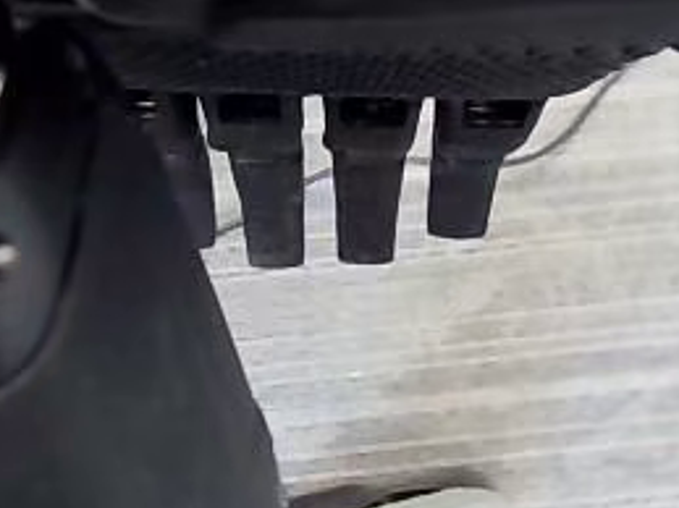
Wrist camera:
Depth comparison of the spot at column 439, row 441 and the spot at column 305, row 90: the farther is the spot at column 439, row 441.
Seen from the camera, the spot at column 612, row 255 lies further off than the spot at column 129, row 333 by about 22.4 inches.
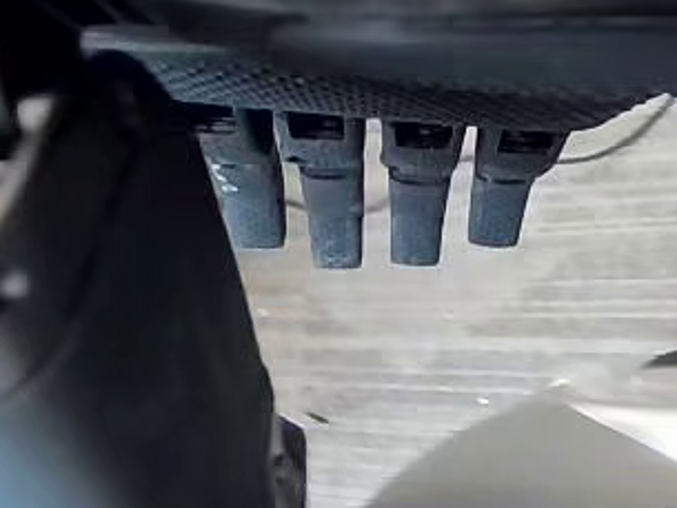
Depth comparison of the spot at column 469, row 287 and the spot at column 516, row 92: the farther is the spot at column 469, row 287.
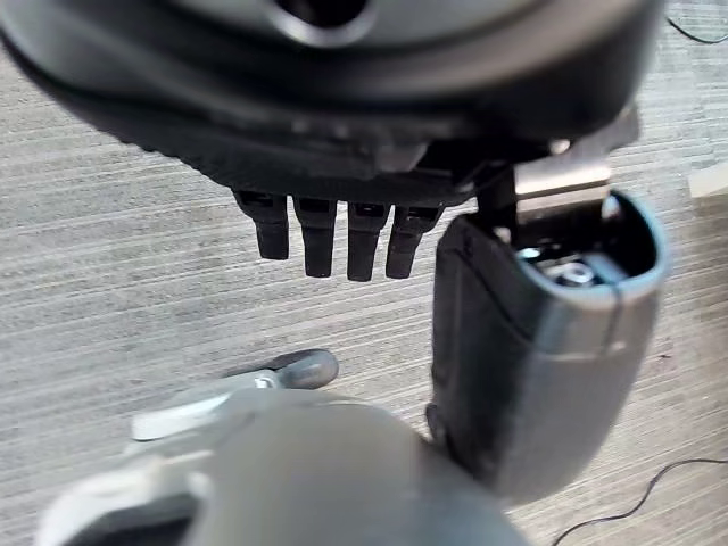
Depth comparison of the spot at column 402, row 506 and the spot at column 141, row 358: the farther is the spot at column 141, row 358.
